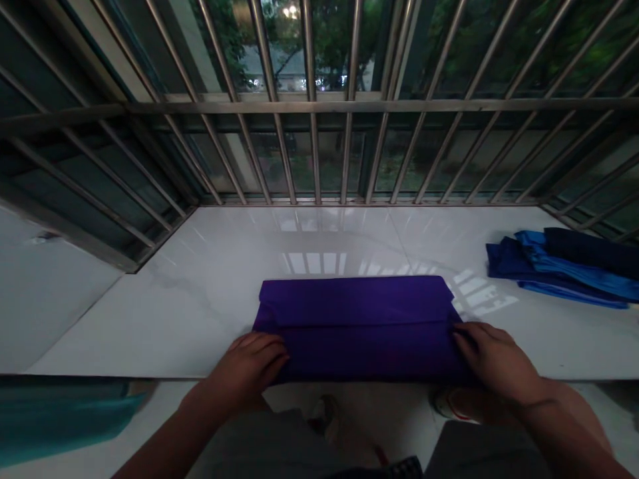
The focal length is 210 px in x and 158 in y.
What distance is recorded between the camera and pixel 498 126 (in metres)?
0.56

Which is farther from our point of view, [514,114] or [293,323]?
[514,114]

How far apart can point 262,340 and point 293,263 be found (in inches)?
39.94

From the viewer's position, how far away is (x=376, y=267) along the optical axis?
4.448ft

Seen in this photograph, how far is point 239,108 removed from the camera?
53.0 cm

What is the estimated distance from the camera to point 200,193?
0.89 meters

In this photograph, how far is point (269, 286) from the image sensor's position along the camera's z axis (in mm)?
535

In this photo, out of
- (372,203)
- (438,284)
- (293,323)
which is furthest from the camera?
(372,203)

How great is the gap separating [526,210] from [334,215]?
794mm

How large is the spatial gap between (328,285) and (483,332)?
1.060ft

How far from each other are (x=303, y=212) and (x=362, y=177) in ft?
1.02

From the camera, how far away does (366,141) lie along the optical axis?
684mm

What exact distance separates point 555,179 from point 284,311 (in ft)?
3.82

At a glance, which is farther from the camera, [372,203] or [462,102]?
[372,203]

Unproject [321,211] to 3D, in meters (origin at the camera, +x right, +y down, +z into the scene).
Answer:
(0.007, -0.160, 0.893)

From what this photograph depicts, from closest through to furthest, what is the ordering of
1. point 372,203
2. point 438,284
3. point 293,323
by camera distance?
1. point 293,323
2. point 438,284
3. point 372,203

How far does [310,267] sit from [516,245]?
108.9 cm

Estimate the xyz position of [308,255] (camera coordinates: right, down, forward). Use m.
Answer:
(-0.066, 0.132, 1.294)

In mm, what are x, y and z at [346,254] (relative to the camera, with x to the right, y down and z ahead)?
(167, 120, 1280)

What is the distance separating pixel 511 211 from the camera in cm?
81.8

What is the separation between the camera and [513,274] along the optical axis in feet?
1.74

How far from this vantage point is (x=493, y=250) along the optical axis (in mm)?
617

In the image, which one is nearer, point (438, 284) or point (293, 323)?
point (293, 323)
